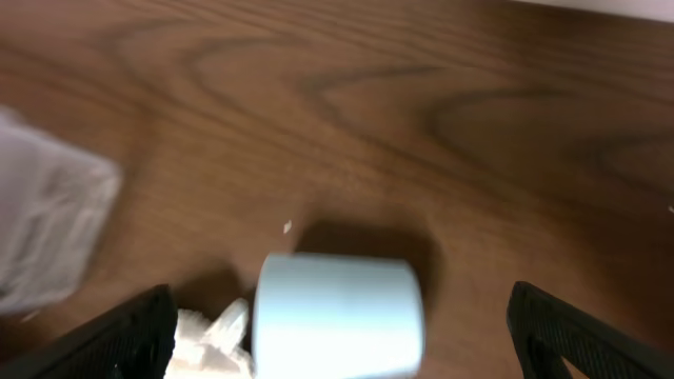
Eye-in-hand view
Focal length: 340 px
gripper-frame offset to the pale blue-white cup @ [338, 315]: 0.2 centimeters to the right; 5.4 centimeters down; 5.4 centimeters forward
